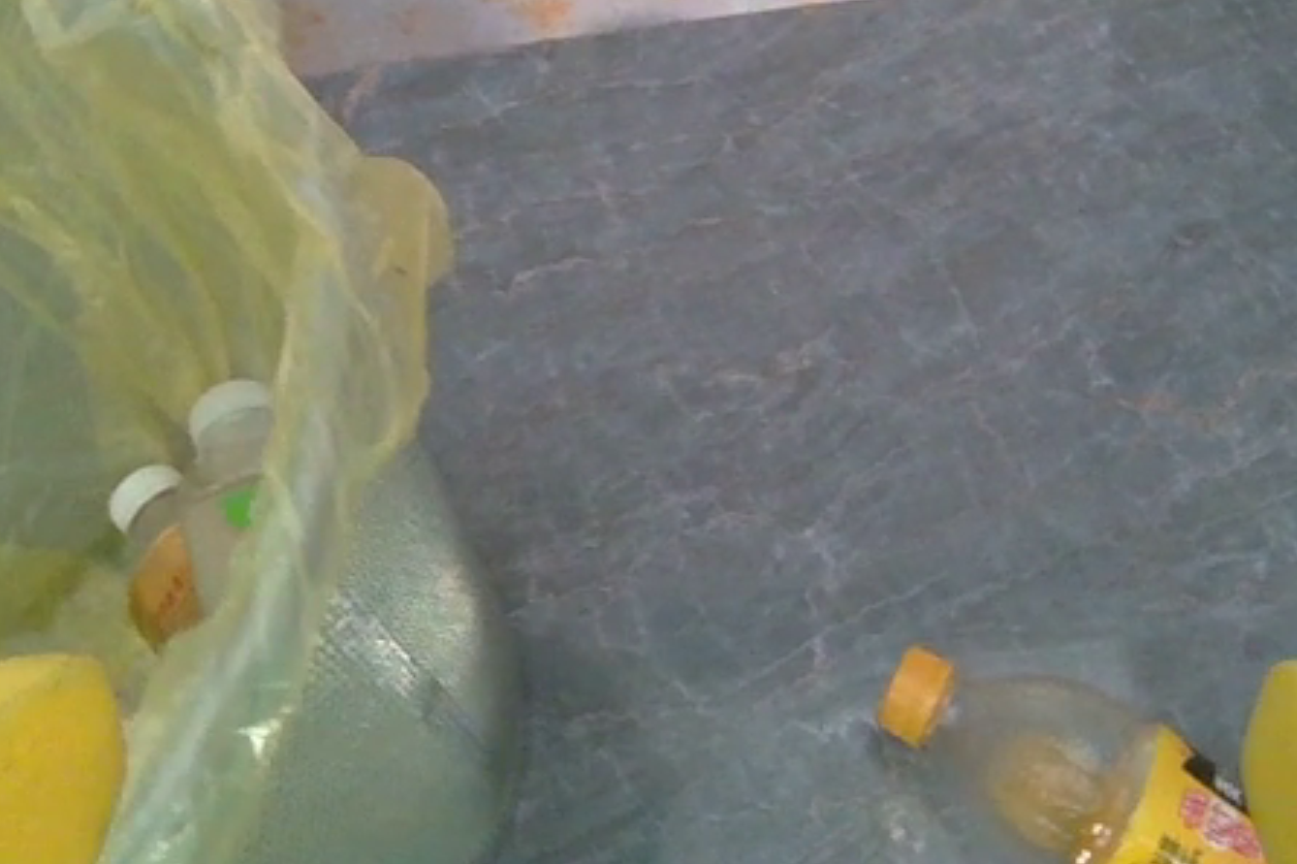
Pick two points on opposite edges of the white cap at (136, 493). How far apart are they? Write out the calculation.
Actual size ≈ 2.8 cm
Edges: (111, 516), (168, 466)
Size in pixels = √((168 − 111)² + (516 − 466)²) = 76 px
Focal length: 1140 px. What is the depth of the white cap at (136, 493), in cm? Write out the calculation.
Depth = focal length × actual size ÷ size in pixels = 1140 × 2.8 ÷ 76 = 42.0 cm
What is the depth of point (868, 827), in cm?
40.2
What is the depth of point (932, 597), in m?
0.44
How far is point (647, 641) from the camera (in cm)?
44.3
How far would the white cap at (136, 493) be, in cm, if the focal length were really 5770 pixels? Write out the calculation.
Depth = focal length × actual size ÷ size in pixels = 5770 × 2.8 ÷ 76 = 212.6 cm
